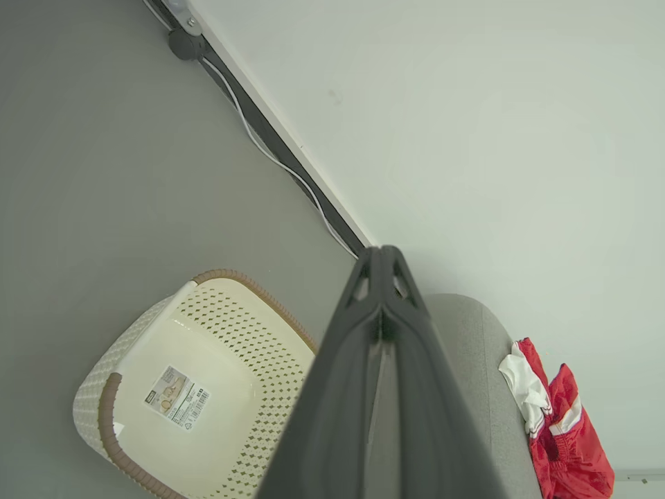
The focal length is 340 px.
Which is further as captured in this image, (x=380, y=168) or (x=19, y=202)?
(x=380, y=168)

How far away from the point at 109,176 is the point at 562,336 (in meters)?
1.05

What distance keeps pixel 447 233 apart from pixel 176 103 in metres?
0.56

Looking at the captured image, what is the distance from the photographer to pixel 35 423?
34.3 centimetres

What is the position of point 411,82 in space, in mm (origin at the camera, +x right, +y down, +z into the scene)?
(127, -271, 530)

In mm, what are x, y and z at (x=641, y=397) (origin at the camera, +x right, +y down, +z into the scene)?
(973, 471, 956)

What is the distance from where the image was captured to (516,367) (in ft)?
1.88

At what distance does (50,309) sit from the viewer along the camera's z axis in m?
0.37

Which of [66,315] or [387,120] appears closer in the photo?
[66,315]

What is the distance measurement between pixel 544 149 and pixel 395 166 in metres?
0.26

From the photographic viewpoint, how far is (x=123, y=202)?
45.4 centimetres

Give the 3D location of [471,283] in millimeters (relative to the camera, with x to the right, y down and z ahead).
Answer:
(345, 84, 816)

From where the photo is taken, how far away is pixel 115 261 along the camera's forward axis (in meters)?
0.43

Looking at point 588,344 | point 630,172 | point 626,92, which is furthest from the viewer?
point 588,344

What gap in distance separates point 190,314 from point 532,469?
1.861 feet

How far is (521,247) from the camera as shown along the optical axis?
69.6cm

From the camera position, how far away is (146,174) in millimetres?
485

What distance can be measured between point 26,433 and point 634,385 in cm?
136.2

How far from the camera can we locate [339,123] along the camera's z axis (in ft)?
2.03

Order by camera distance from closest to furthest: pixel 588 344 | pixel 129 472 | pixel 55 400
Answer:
pixel 129 472 < pixel 55 400 < pixel 588 344

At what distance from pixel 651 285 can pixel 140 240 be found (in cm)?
96.1

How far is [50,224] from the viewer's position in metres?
0.39

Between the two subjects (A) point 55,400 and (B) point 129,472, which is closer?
(B) point 129,472
